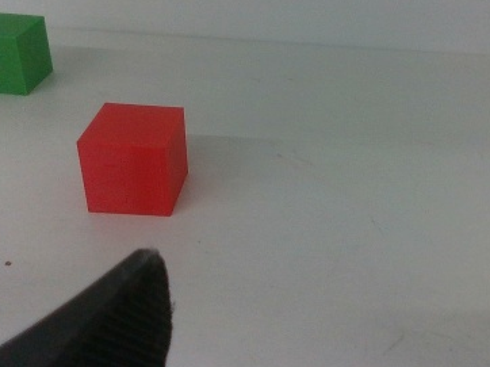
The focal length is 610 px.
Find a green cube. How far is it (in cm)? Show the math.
Location: (2, 52)
Opposite edges: (2, 14), (2, 94)
Apparent size = 94 − 14 = 80 px
Physical size ≈ 6.7 cm
Distance from the camera = focal length × physical size / apparent size = 610 × 6.7 / 80 = 51.1 cm
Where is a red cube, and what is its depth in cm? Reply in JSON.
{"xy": [134, 159], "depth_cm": 35.9}
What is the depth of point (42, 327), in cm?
8.5
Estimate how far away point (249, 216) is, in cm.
38.9
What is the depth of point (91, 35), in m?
0.60
